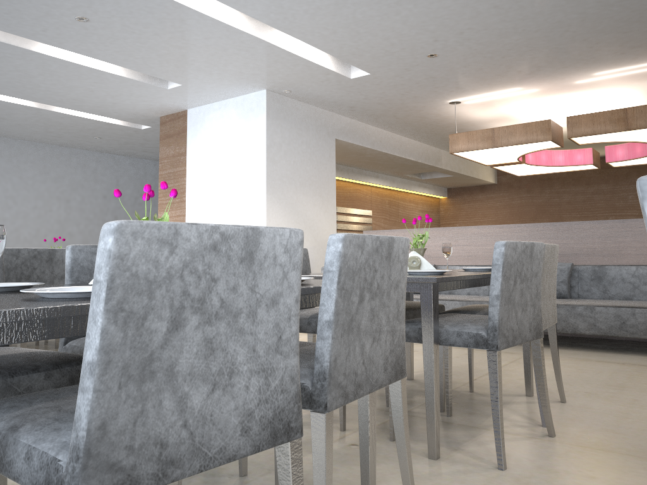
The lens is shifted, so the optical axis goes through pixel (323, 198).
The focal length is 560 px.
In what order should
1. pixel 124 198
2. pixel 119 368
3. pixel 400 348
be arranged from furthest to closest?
pixel 124 198 → pixel 400 348 → pixel 119 368

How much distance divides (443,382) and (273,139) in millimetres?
3891

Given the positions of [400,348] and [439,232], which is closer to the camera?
[400,348]

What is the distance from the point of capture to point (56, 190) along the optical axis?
28.5 feet

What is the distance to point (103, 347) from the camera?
74 cm

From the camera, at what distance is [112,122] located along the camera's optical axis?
7.35 m

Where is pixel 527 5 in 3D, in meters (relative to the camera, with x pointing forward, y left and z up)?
(4.02, -1.47, 1.39)

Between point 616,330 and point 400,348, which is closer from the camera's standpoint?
point 400,348

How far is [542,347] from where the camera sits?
7.26 feet

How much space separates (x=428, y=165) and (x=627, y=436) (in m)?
7.04

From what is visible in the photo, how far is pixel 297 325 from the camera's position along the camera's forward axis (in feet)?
3.33

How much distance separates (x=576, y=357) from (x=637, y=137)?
9.69ft

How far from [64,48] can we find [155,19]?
3.63ft

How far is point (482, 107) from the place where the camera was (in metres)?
6.77

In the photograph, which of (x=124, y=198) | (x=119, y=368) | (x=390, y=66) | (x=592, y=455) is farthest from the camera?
(x=124, y=198)

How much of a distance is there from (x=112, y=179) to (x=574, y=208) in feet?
27.4

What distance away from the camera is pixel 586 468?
1854 millimetres

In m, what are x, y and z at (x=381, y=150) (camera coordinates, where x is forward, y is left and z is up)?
(7.78, -0.81, 0.67)

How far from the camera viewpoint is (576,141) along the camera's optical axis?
233 inches

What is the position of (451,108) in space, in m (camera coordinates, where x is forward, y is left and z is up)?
(6.79, -1.55, 1.10)

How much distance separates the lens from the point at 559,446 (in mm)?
2079

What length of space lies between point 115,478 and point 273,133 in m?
5.36
